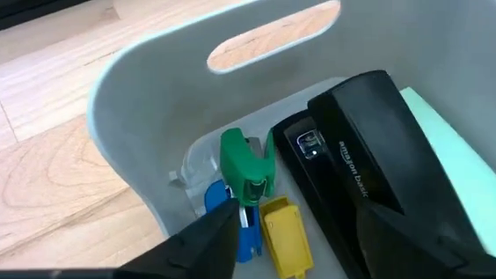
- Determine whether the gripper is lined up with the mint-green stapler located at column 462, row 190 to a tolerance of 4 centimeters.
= no
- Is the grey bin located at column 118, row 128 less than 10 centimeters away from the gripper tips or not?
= yes
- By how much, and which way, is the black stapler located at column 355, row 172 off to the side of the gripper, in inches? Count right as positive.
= +0.8
